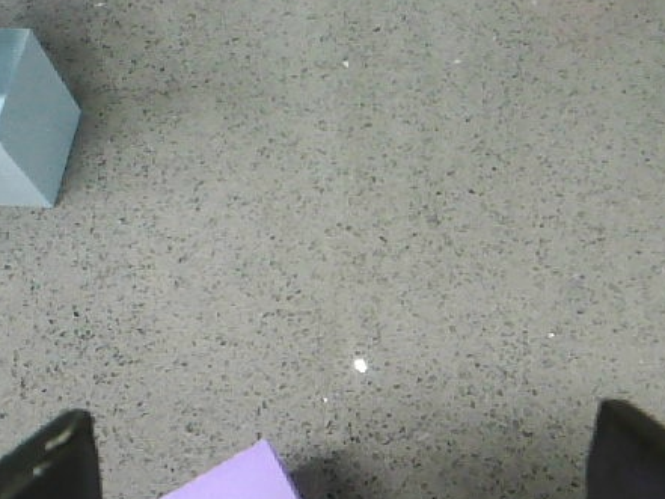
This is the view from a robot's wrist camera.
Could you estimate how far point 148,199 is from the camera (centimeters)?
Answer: 37 cm
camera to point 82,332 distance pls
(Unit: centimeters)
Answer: 34 cm
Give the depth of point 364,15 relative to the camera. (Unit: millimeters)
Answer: 413 mm
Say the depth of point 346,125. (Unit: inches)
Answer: 15 in
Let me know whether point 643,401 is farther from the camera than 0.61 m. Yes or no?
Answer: no
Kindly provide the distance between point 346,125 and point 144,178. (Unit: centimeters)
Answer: 11 cm
